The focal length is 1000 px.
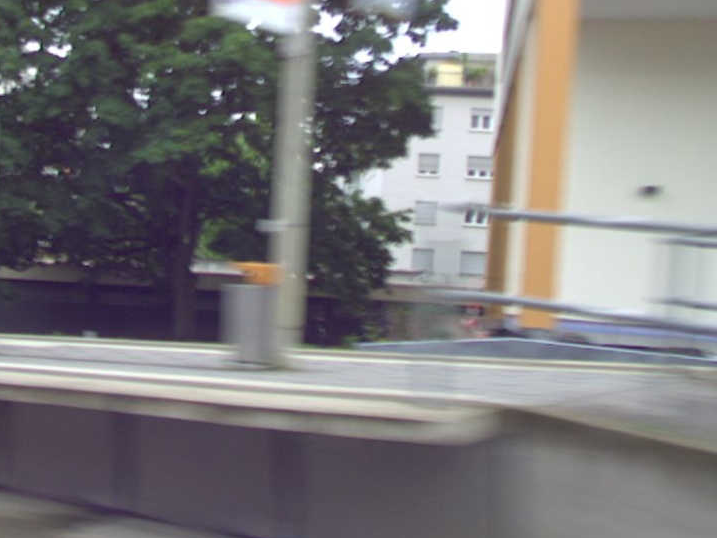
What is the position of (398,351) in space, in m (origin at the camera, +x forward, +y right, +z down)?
(35.36, 1.23, 2.77)

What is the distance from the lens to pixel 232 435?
261 inches

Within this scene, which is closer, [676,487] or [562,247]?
[676,487]

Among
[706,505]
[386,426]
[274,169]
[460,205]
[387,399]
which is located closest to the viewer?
[706,505]

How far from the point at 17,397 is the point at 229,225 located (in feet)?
68.5

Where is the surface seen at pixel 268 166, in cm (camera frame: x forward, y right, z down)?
(3263, -300, -324)

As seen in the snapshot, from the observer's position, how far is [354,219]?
33.3m

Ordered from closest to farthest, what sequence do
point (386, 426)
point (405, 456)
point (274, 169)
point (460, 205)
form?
point (405, 456) < point (386, 426) < point (274, 169) < point (460, 205)

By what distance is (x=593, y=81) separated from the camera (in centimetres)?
1806

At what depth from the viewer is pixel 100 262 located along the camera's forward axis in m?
22.2

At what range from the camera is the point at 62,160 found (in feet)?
76.1

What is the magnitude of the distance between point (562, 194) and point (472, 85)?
1866 inches

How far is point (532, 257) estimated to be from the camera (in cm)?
1815

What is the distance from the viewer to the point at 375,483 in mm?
4437

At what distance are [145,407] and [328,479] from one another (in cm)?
445

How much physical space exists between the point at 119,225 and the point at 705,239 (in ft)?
45.9

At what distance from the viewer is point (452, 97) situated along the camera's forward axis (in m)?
58.9

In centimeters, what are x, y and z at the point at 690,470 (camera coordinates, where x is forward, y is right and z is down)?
(552, 164, 100)

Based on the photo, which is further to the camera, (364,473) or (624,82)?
(624,82)

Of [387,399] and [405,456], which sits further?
[387,399]

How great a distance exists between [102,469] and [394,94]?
20.5 metres

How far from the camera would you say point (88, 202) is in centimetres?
2227

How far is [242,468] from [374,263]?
27489mm
